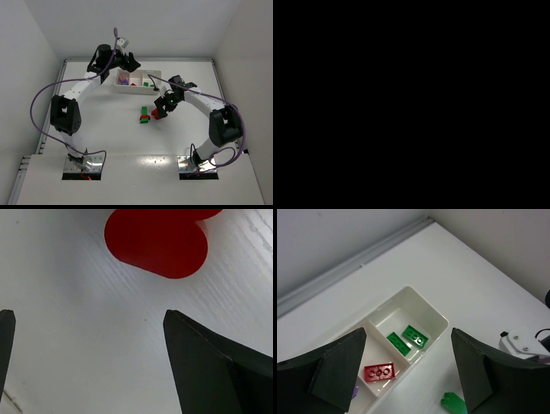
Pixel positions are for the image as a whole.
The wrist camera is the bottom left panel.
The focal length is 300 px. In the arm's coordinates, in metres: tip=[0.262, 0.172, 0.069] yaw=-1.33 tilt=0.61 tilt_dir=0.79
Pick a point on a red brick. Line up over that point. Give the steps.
Red brick: at (164, 233)
Spot straight below the gripper: (127, 266)
Error right in the picture ≈ 0.028 m
Error up in the picture ≈ 0.034 m
Picture right, in the arm's axes = (cos(yaw), sin(yaw)) = (cos(-1.33), sin(-1.33)) = (0.238, -0.971)
Picture up, in the arm's axes = (-sin(yaw), cos(yaw)) = (0.971, 0.238)
Move = error right × picture right + error up × picture up = 0.028 × (0.238, -0.971) + 0.034 × (0.971, 0.238) = (0.040, -0.019) m
Target = tip + move = (0.262, 0.172) + (0.040, -0.019) = (0.302, 0.153) m
Length of the move = √(0.040² + (-0.019)²) = 0.044 m
Lined up before moving (within 0.02 m)? 0.044 ≥ 0.02, so no
